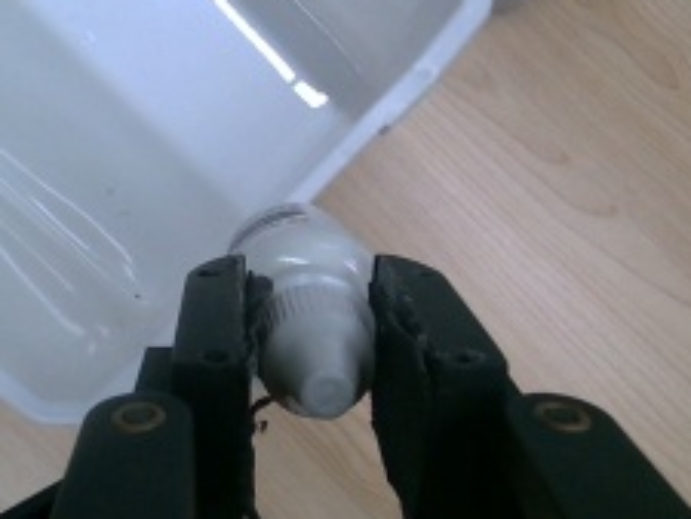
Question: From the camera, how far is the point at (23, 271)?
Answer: 28.7 centimetres

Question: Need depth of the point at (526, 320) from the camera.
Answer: 31.7 centimetres

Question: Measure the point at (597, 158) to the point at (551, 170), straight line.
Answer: 2.1 centimetres

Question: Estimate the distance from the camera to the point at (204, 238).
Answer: 29.6 centimetres

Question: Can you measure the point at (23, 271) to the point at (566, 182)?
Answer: 24.8 centimetres

